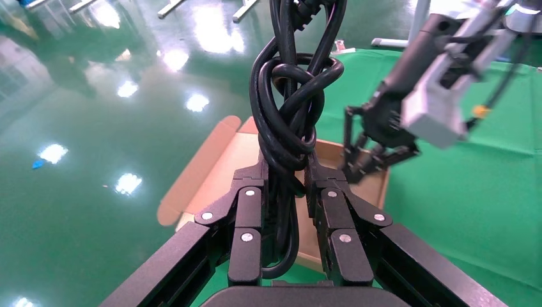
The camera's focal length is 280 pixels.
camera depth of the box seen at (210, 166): 62 centimetres
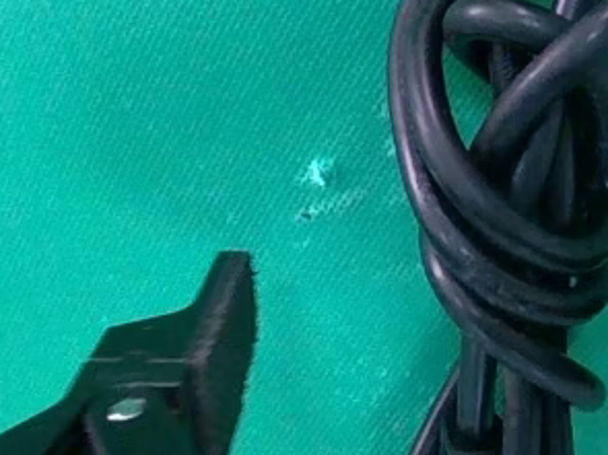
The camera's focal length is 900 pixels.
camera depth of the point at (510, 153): 14 centimetres
